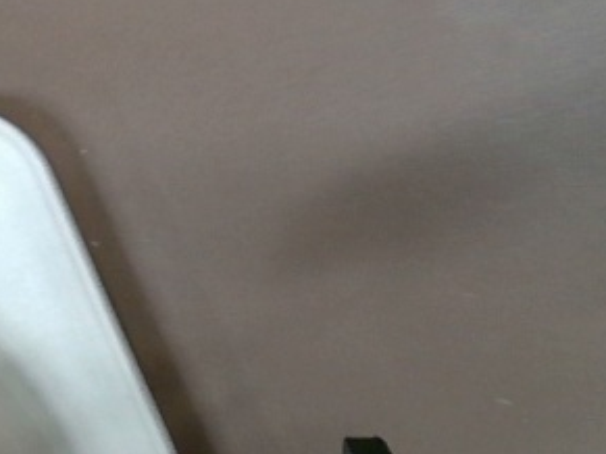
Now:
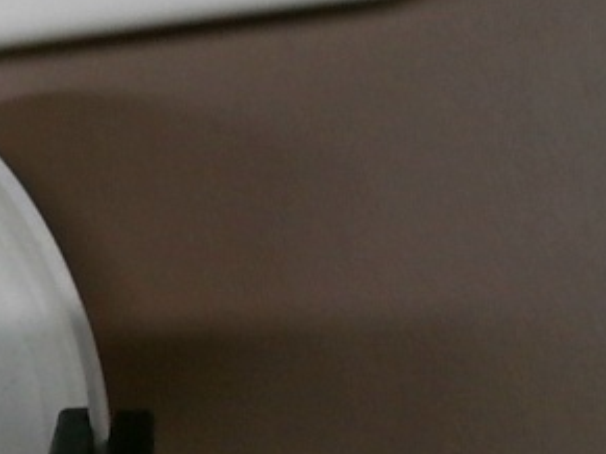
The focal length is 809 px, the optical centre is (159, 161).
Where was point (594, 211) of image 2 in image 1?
out of view
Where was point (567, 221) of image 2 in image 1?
out of view
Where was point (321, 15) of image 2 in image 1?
out of view
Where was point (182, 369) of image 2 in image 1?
out of view
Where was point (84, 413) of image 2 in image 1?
on the gripper
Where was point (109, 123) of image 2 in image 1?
out of view
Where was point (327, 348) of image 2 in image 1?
out of view
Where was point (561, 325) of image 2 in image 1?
out of view
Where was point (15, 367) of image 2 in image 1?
out of view
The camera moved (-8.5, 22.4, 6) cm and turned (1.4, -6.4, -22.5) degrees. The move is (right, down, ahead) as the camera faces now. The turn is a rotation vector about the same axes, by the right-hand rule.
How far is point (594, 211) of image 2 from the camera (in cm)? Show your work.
Same point in image 1: out of view, so can't triangulate
Depth by eye ~ 17.7 cm
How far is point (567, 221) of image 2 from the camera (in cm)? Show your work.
Same point in image 1: out of view, so can't triangulate
Depth by eye ~ 17.9 cm
